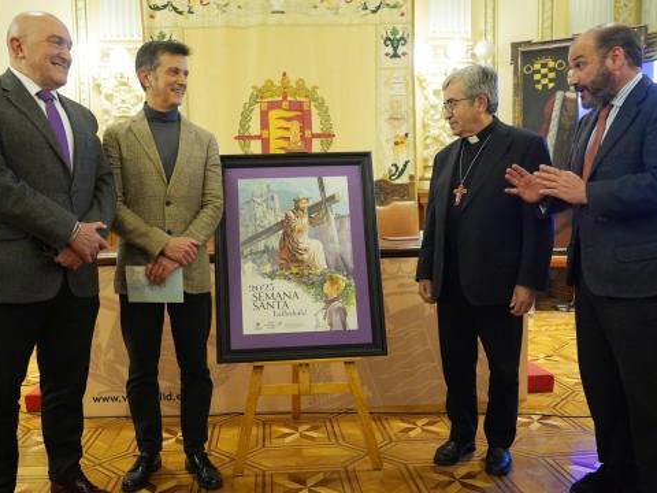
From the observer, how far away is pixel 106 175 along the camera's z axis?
2.01 metres

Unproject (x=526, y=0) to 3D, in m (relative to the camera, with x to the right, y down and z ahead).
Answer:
(2.21, -2.75, 6.52)

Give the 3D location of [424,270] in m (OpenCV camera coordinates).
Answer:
(0.40, 0.10, 2.41)

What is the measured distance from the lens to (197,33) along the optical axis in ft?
13.7

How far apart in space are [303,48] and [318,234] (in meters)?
2.55

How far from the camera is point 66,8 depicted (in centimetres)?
612

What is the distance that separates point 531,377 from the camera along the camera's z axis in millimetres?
3423

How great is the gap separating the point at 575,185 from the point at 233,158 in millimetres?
1228

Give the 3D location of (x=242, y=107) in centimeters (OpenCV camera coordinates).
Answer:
(-65, -104, 426)

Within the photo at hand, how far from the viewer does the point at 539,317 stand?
571 centimetres

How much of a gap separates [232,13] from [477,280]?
306cm

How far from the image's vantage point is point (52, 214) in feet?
5.68

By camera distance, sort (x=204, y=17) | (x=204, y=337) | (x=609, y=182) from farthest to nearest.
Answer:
(x=204, y=17) → (x=204, y=337) → (x=609, y=182)

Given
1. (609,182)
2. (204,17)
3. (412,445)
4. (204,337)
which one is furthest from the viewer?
(204,17)

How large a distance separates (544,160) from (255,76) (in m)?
2.66

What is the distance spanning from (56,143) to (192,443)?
1.23m

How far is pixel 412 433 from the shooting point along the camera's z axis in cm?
280

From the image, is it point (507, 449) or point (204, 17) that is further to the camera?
point (204, 17)

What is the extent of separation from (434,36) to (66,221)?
18.5 ft

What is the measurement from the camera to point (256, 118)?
4.27 metres

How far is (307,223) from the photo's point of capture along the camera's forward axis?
2.25 meters

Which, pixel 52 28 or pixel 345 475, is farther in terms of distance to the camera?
pixel 345 475

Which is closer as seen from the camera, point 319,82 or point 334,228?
point 334,228
